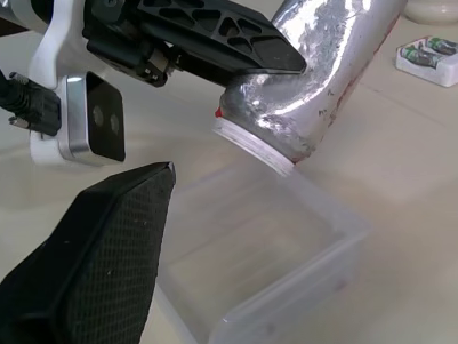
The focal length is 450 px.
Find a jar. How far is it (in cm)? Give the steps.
Location: (312, 53)
Edges: (279, 31), (357, 82)
Span in the image = √((357 - 279)² + (82 - 31)²) = 93 px
True span ≈ 4.2 cm
Distance = focal length × true span / span in the image = 450 × 4.2 / 93 = 20.3 cm
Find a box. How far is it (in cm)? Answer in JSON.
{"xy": [267, 268], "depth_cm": 28.2}
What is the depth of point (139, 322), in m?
0.080
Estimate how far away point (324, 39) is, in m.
0.201
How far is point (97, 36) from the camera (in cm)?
20.4
